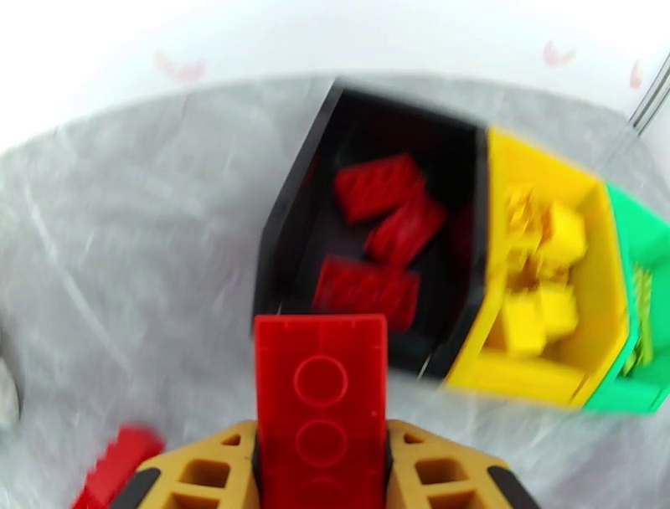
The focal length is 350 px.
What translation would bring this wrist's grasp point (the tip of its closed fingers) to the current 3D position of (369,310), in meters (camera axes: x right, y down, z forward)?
(0.026, -0.018, 0.130)

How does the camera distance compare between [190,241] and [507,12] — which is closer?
[190,241]

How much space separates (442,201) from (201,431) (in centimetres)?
25.3

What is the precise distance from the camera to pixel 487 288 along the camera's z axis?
0.551 ft

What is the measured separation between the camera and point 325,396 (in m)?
0.08

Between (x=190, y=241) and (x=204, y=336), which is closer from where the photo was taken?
(x=204, y=336)

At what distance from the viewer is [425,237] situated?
24.6 cm

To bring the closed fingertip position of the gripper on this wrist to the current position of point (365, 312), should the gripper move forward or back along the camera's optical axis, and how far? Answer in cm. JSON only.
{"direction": "forward", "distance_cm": 12.9}

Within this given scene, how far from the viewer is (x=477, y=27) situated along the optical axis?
1.012 ft

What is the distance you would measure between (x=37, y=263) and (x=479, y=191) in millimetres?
374

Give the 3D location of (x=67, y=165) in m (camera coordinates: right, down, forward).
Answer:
(-0.286, -0.108, 0.298)

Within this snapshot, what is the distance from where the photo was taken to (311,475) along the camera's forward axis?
72 mm

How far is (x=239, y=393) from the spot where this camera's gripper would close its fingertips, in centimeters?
14.3

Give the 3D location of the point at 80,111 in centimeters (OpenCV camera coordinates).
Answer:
(-30.4, -18.8, 32.3)

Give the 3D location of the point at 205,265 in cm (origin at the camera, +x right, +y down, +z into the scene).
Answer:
(-8.9, 0.2, 25.3)

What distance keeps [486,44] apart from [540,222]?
0.26 meters

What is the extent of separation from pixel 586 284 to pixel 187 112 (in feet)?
1.33

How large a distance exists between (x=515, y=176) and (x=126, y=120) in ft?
1.30

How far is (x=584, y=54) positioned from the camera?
0.32m

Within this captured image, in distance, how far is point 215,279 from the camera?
0.25 metres

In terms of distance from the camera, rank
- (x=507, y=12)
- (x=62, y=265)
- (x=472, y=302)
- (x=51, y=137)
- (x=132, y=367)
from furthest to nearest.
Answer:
(x=51, y=137) > (x=507, y=12) > (x=62, y=265) > (x=132, y=367) > (x=472, y=302)

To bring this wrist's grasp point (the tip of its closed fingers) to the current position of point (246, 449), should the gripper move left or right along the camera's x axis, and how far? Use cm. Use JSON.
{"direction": "left", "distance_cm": 2.0}

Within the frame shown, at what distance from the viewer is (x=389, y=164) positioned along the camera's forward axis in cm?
26.8

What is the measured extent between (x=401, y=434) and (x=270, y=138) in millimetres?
289

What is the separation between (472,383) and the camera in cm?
18.8

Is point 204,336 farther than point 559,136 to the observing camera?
No

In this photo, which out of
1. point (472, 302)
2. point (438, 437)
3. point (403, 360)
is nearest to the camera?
point (438, 437)
